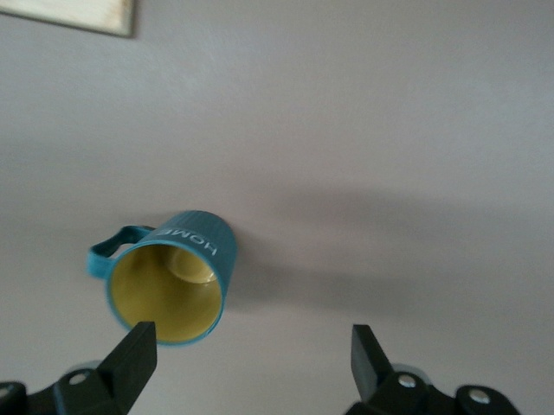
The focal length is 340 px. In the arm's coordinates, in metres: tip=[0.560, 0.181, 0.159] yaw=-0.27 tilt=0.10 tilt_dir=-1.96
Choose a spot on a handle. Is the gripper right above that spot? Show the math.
Handle: at (99, 261)
Spot straight below the gripper: (267, 236)
Offset right in the picture ≈ -0.123 m
Offset up in the picture ≈ 0.003 m
Picture right, in the arm's axes = (cos(yaw), sin(yaw)) = (cos(-0.27), sin(-0.27)) = (0.964, -0.267)
Picture up, in the arm's axes = (-sin(yaw), cos(yaw)) = (0.267, 0.964)
Move = offset right · picture right + offset up · picture up = -0.123 · (0.964, -0.267) + 0.003 · (0.267, 0.964) = (-0.118, 0.036) m
Goal = tip + move = (0.560, 0.181) + (-0.118, 0.036) = (0.442, 0.217) m
Distance to move = √((-0.118)² + 0.036²) = 0.123 m
Lined up (within 0.02 m)? 0.123 ≥ 0.02, so no
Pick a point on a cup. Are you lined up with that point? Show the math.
Cup: at (170, 278)
Spot straight below the gripper: (267, 236)
Offset right in the picture ≈ -0.094 m
Offset up in the picture ≈ -0.039 m
Picture right, in the arm's axes = (cos(yaw), sin(yaw)) = (cos(-0.27), sin(-0.27)) = (0.964, -0.267)
Picture up, in the arm's axes = (-sin(yaw), cos(yaw)) = (0.267, 0.964)
Move = offset right · picture right + offset up · picture up = -0.094 · (0.964, -0.267) + (-0.039) · (0.267, 0.964) = (-0.101, -0.012) m
Goal = tip + move = (0.560, 0.181) + (-0.101, -0.012) = (0.459, 0.169) m
Distance to move = √((-0.101)² + (-0.012)²) = 0.102 m
Lined up (within 0.02 m)? 0.102 ≥ 0.02, so no
